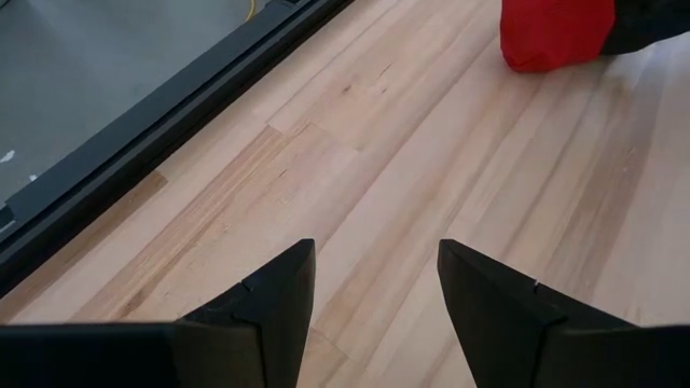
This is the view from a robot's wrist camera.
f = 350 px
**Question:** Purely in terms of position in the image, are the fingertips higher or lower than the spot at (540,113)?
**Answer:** lower

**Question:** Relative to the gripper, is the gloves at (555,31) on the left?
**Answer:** no

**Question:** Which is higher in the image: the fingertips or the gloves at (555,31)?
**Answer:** the gloves at (555,31)

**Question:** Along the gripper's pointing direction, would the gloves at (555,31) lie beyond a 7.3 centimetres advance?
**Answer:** yes

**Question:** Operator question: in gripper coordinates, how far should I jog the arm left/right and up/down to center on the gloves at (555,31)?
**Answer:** right 13.8 centimetres; up 8.2 centimetres

